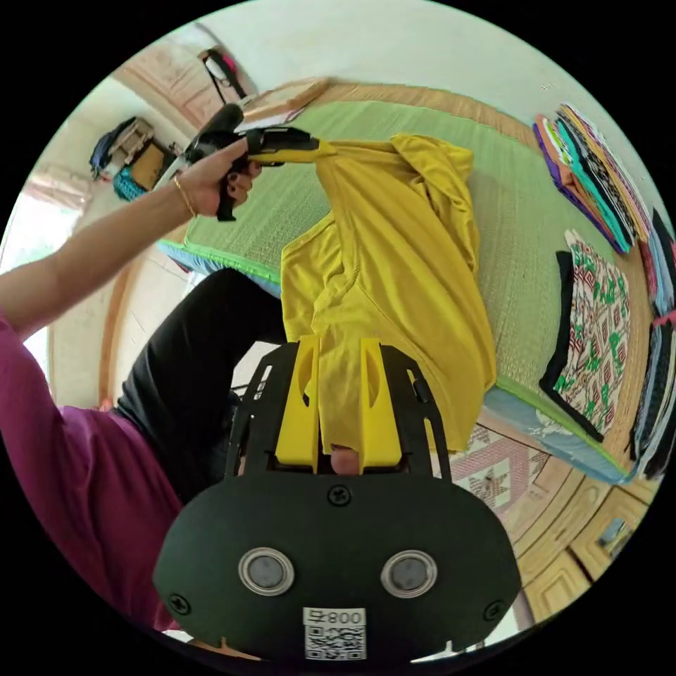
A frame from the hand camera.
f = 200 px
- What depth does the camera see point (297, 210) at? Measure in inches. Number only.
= 12.6
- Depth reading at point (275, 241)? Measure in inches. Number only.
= 12.5
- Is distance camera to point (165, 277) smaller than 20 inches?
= no
